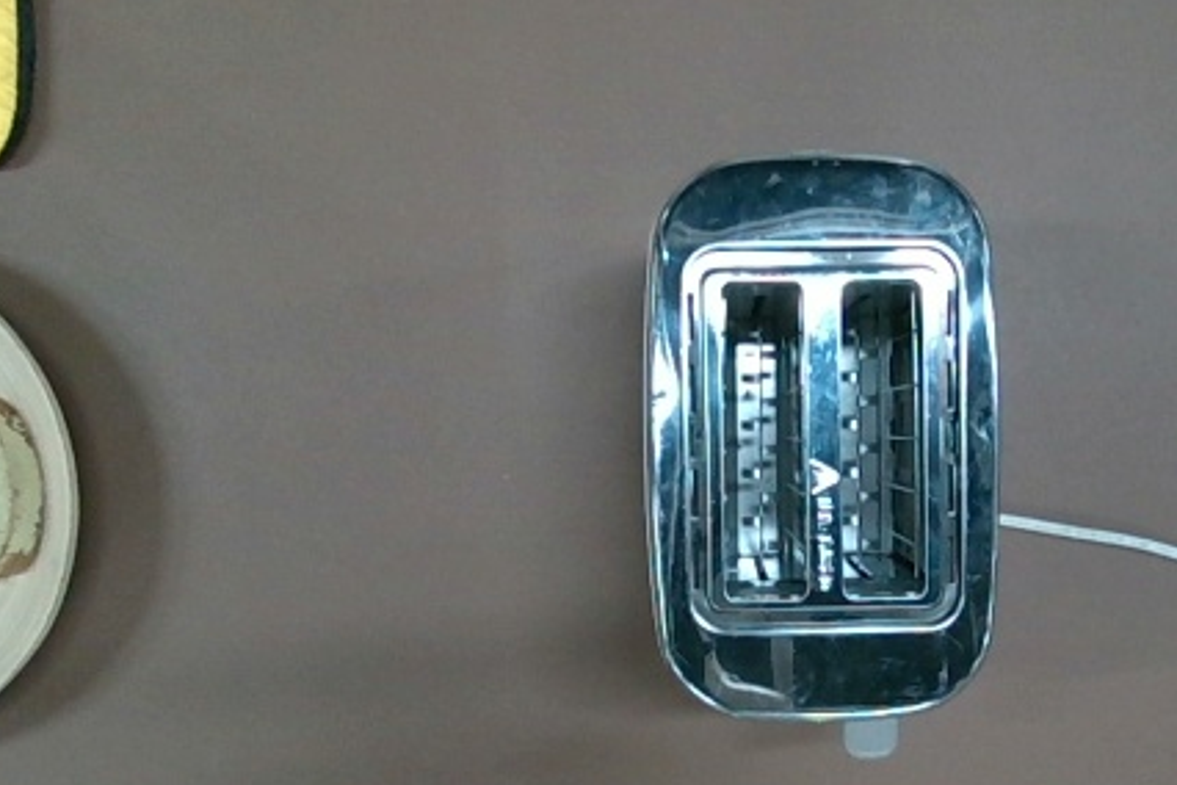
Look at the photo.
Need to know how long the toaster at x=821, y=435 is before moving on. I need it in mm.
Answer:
244
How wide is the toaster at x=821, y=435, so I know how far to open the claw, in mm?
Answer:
154
